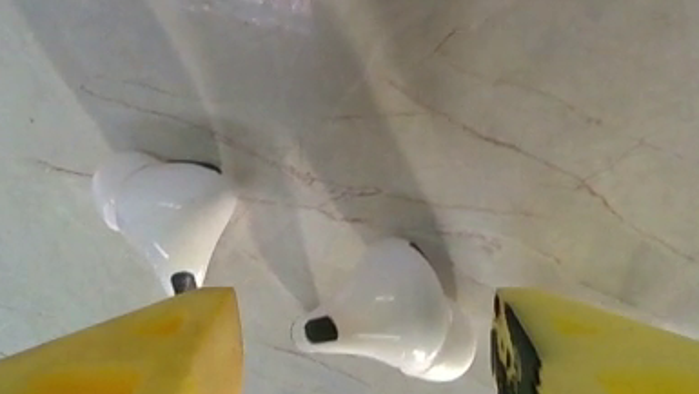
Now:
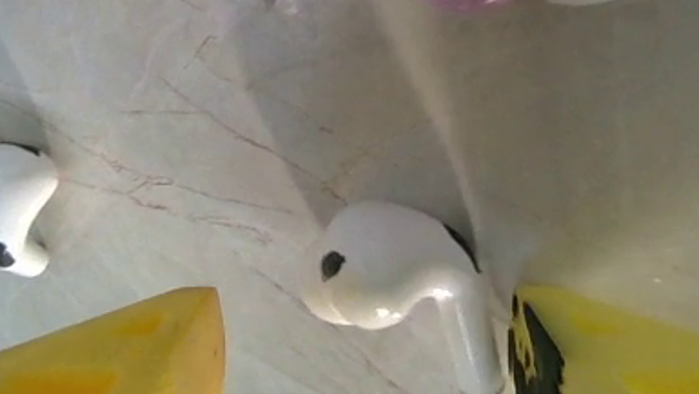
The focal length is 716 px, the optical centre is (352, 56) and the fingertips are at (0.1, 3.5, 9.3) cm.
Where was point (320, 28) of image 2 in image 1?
[607, 10]
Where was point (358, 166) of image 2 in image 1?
[628, 158]
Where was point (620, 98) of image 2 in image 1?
out of view
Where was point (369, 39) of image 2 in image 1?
[668, 19]
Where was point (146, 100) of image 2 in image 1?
[360, 104]
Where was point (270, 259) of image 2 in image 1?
[493, 267]
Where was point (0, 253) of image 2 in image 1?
[186, 284]
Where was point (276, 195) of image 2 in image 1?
[515, 197]
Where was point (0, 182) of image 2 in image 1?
[182, 206]
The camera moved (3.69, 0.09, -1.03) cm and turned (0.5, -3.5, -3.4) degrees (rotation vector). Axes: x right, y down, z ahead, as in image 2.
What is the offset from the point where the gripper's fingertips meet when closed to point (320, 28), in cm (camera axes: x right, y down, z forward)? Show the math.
Match in image 1: (607, 10)
Lens distortion: small
Without the rotation = (607, 10) rotated by (-0.5, 3.5, 3.4) degrees = (659, 32)
Disparity in x = 659 − 320 = 339 px
Pixels from centre = 659 − 352 = 307 px
Depth = (focal length × move right − pixels from centre × move ahead) / disparity = (716 × 3.69 − 307 × (-1.03)) / 339 = (2642.04 − (-316.21)) / 339 = 2958.25 / 339 = 8.7 cm
Right of the camera = (x − centre x) × depth / focal length = (320 − 352) × 8.7 / 716 = -0.4 cm
Down from the camera = (y − centre y) × depth / focal length = (28 − 56) × 8.7 / 716 = -0.3 cm
Offset = (right, down, depth) − fingertips = (-0.4, -0.3, 8.7) − (0.1, 3.5, 9.3) = (-0.5, -3.8, -0.6) cm
Would closing now pinch that exact spot? no
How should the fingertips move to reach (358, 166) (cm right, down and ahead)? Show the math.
Match in image 1: (628, 158)
Lens distortion: small
Without the rotation = (628, 158) rotated by (-0.5, 3.5, 3.4) degrees = (673, 185)
Disparity in x = 673 − 358 = 315 px
Pixels from centre = 673 − 352 = 321 px
Depth = (focal length × move right − pixels from centre × move ahead) / disparity = (716 × 3.69 − 321 × (-1.03)) / 315 = (2642.04 − (-330.63)) / 315 = 2972.67 / 315 = 9.4 cm
Right of the camera = (x − centre x) × depth / focal length = (358 − 352) × 9.4 / 716 = 0.1 cm
Down from the camera = (y − centre y) × depth / focal length = (166 − 56) × 9.4 / 716 = 1.4 cm
Offset = (right, down, depth) − fingertips = (0.1, 1.4, 9.4) − (0.1, 3.5, 9.3) = (0.0, -2.1, 0.1) cm
Would closing now pinch that exact spot? maybe
